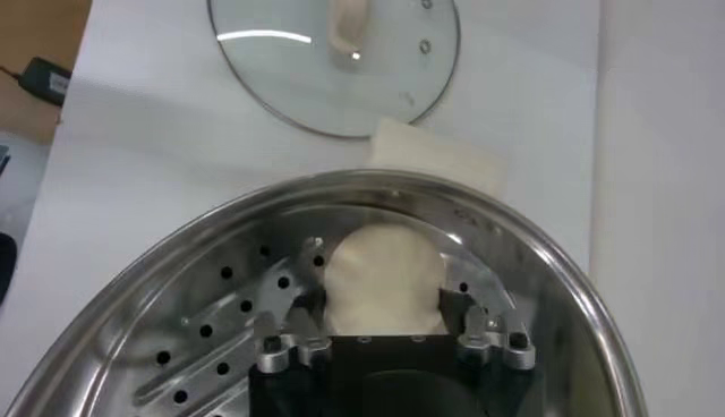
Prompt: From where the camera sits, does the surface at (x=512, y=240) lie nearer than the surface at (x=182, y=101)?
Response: yes

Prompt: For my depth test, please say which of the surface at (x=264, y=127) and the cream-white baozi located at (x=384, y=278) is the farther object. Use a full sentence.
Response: Given the surface at (x=264, y=127) and the cream-white baozi located at (x=384, y=278), the farther one from the lens is the surface at (x=264, y=127).

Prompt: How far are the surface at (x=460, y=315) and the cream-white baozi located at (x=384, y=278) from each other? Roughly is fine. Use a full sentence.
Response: The cream-white baozi located at (x=384, y=278) lies at a distance from the surface at (x=460, y=315) of about 0.05 meters.

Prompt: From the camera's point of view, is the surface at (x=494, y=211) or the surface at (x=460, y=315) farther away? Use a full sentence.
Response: Of the two, the surface at (x=460, y=315) and the surface at (x=494, y=211), the farther is the surface at (x=494, y=211).

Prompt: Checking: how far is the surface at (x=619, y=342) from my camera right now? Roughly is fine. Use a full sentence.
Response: The camera is separated from the surface at (x=619, y=342) by 0.20 meters.

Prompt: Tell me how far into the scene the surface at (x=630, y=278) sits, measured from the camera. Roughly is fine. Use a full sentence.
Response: From the lens, the surface at (x=630, y=278) is about 0.45 meters away.

